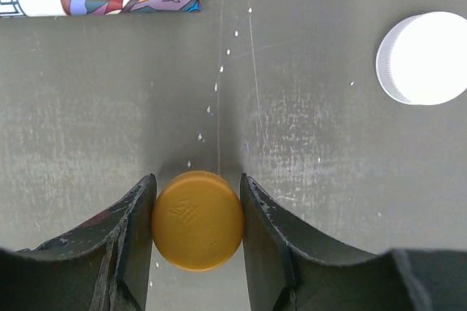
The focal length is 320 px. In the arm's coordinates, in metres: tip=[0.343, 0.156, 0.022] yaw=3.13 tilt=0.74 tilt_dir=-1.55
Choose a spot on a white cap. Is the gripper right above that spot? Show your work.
White cap: at (421, 64)
Spot straight below the gripper: (200, 182)
Error right in the image ~ 0.096 m
Error up in the image ~ 0.055 m
Image right, in the arm's axes = (cos(yaw), sin(yaw)) = (cos(3.13), sin(3.13)) = (-1.000, 0.012)
Image up, in the arm's axes = (-sin(yaw), cos(yaw)) = (-0.012, -1.000)
Move = error right * image right + error up * image up = 0.096 * (-1.000, 0.012) + 0.055 * (-0.012, -1.000) = (-0.097, -0.054) m
Target = tip + move = (0.343, 0.156) + (-0.097, -0.054) = (0.246, 0.102) m
Distance to move = sqrt((-0.097)**2 + (-0.054)**2) = 0.111 m
Lined up (within 0.02 m)? 0.111 >= 0.02, so no
